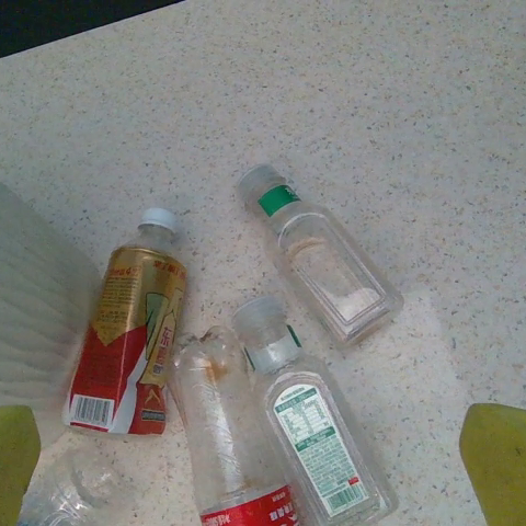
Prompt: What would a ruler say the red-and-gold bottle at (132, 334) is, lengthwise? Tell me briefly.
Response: The maximum extent of the red-and-gold bottle at (132, 334) is roughly 17.5 cm.

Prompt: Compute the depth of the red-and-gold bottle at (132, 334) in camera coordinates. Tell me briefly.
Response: Along the camera's viewing axis, the red-and-gold bottle at (132, 334) is 30.4 cm out.

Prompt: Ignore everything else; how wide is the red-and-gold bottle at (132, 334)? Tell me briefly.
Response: For the red-and-gold bottle at (132, 334), the width is 6.6 cm.

